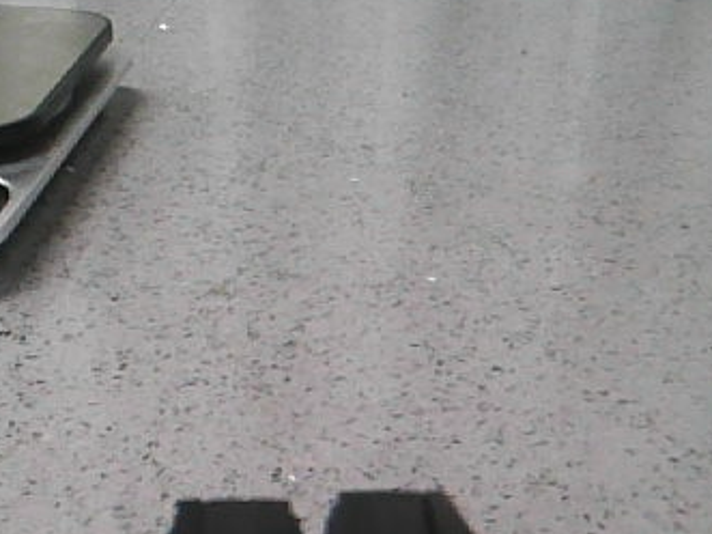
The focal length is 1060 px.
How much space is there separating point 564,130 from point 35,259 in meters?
0.238

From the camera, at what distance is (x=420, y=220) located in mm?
375

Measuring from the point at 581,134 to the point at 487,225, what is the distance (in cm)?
10.6

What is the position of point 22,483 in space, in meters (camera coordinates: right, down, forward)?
(-0.076, 0.049, 0.237)

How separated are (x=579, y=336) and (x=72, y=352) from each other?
0.144 metres

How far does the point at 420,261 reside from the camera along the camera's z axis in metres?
0.346

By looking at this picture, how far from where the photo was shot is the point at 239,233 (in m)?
0.356

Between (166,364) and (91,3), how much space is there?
0.395 m

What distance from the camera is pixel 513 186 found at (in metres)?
0.407

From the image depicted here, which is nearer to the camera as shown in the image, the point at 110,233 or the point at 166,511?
the point at 166,511

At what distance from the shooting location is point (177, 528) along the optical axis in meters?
0.094

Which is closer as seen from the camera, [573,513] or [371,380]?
[573,513]

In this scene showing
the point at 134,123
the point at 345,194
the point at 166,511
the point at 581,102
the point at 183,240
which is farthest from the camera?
the point at 581,102

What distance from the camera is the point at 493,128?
1.512 feet

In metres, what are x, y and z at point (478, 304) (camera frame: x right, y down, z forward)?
(0.037, 0.011, 0.323)

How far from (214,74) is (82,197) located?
5.99 inches

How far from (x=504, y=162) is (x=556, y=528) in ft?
0.704

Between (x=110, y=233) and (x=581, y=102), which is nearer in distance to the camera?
(x=110, y=233)

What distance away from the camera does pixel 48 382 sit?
273 mm

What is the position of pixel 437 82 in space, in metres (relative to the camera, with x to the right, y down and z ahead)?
(0.039, -0.088, 0.515)

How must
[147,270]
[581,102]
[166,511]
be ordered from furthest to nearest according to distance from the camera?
[581,102] > [147,270] > [166,511]

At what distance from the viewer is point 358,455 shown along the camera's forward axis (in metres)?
0.254

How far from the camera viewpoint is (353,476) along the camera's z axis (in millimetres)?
247
